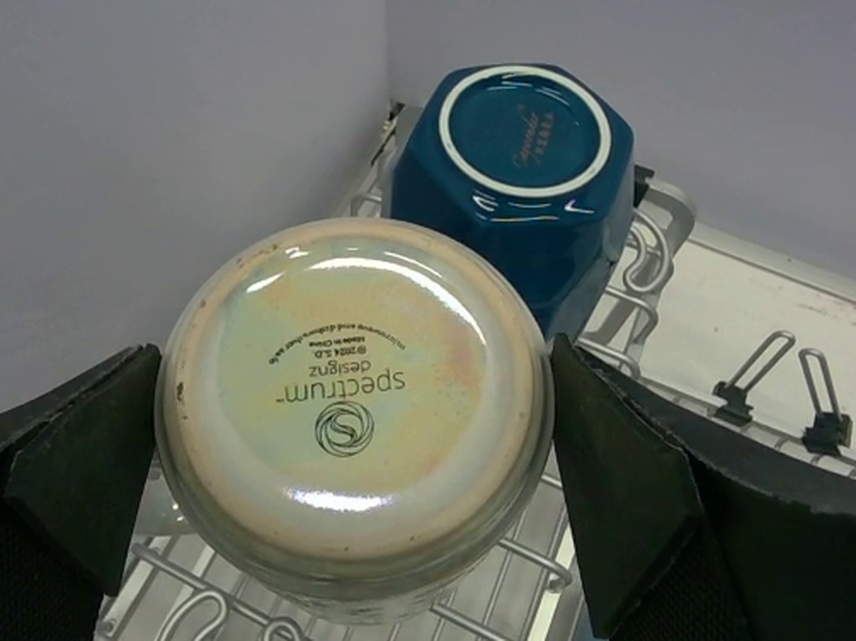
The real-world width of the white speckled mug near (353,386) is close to 3.2 inches.
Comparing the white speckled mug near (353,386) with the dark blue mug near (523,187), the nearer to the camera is the white speckled mug.
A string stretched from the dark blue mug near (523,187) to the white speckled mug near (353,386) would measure 2.8 inches.
